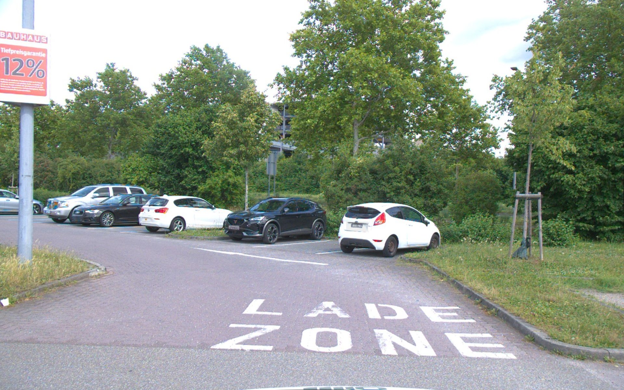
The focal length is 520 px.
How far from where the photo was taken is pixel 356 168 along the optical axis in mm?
26176

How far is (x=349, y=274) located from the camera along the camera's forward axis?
10.9 m

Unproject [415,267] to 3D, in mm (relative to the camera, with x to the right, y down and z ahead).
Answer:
(2278, 1675, 12207)

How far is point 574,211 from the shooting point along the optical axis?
19.5 meters

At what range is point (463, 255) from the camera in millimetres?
12394

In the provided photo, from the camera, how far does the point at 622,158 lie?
18.1 m

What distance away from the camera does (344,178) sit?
26580 millimetres

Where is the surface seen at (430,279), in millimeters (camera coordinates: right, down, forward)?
(2235, 1638, 10362)

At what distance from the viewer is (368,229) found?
14.5 metres

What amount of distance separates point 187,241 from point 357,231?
20.5 ft

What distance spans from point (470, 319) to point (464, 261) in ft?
15.4

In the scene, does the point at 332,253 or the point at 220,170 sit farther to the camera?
the point at 220,170

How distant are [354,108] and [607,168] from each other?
1651 centimetres

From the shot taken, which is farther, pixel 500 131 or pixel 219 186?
pixel 500 131

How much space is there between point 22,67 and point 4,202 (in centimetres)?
2575

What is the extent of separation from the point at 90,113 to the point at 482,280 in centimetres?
5085

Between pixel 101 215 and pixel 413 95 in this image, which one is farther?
pixel 413 95

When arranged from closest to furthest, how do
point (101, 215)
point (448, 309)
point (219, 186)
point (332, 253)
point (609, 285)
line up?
point (448, 309), point (609, 285), point (332, 253), point (101, 215), point (219, 186)

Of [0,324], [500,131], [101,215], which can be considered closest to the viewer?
[0,324]

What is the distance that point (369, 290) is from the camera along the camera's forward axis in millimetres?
8976

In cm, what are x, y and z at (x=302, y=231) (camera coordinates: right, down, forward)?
(-52, 138, 1911)

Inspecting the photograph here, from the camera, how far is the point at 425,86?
34.1 meters

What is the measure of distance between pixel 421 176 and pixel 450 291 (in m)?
15.6
